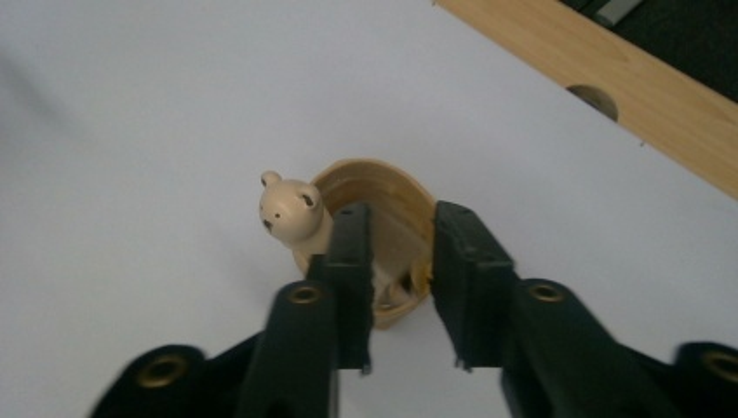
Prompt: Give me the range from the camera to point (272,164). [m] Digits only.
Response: 0.271

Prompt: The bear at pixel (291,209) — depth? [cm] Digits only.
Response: 14.8

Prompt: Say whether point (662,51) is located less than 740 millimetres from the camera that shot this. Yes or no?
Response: No.

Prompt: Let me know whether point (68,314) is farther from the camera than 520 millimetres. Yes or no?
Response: No.

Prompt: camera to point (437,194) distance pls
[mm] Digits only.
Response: 259

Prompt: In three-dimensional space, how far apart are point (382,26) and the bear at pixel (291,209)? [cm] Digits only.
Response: 23.1

